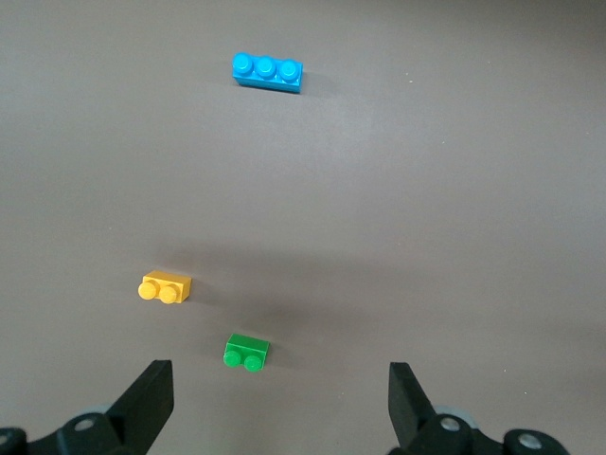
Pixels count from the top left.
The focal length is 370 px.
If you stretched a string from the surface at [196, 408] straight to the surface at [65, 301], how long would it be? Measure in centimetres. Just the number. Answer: 27.9
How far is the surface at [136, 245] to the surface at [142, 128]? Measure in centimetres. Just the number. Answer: 18.3
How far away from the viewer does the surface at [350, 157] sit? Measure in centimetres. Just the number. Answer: 55.8
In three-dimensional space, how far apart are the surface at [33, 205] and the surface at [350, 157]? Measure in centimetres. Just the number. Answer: 50.5
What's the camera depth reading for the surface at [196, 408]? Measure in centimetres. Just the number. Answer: 62.0
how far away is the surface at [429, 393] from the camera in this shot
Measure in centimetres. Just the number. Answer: 60.8
